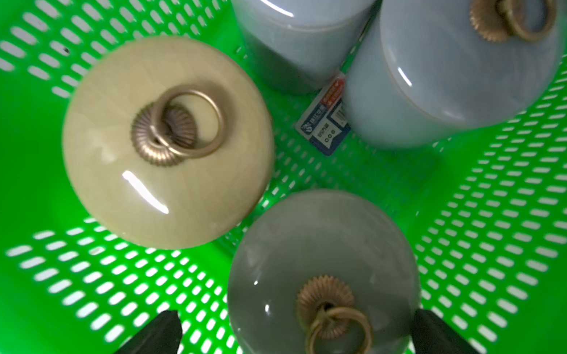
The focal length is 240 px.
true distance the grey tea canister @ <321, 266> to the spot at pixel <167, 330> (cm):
6.0
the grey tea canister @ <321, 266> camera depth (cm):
8.9
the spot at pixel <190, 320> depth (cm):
13.1
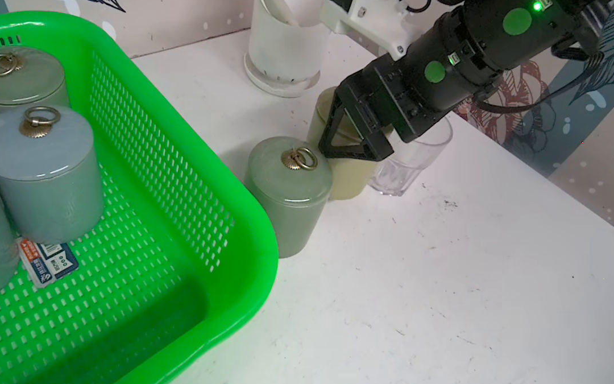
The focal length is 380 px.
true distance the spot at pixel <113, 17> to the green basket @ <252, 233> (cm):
42.6
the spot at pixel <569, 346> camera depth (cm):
41.5
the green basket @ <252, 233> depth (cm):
27.7
